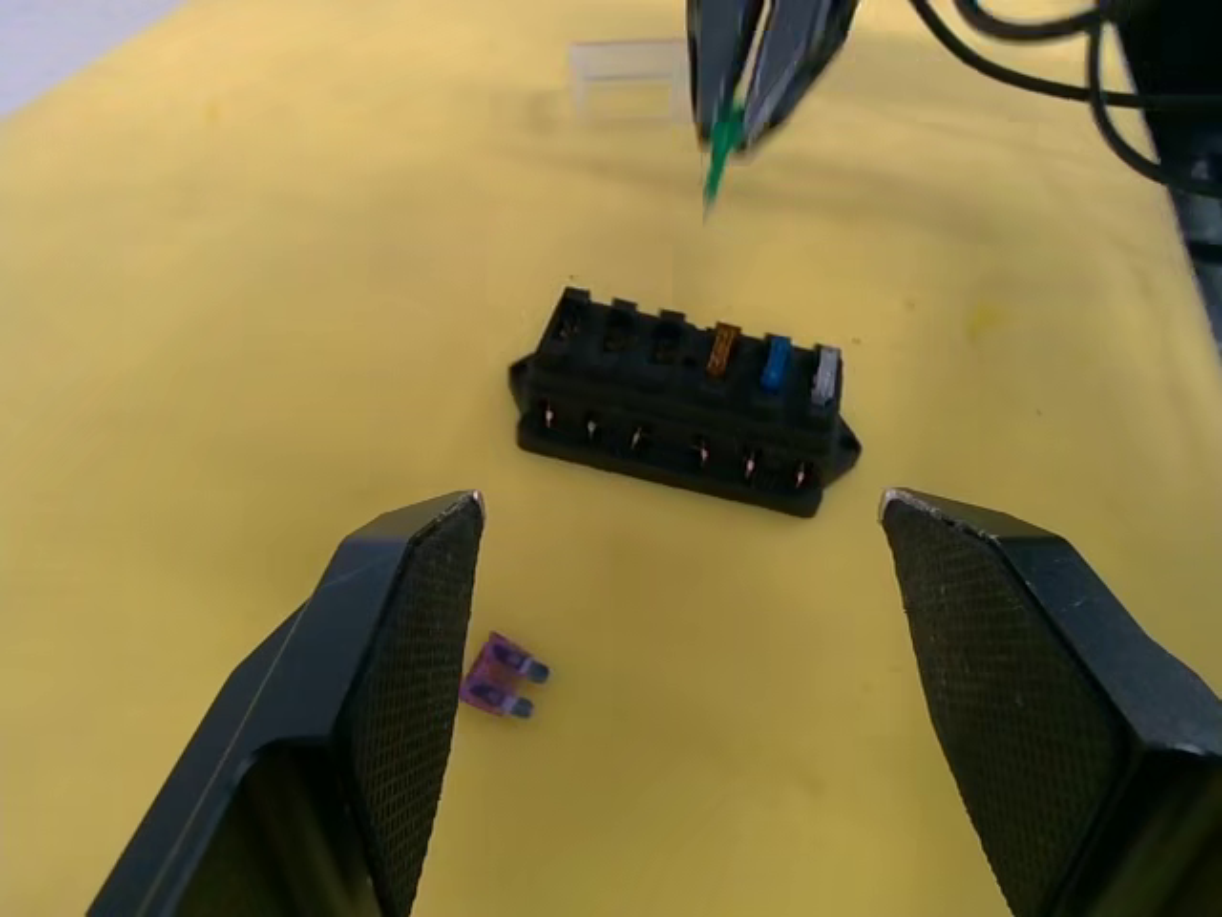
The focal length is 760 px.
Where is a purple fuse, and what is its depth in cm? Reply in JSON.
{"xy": [501, 681], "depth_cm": 17.7}
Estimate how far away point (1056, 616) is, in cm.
6.4
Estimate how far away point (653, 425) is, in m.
0.22
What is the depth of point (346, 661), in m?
0.06
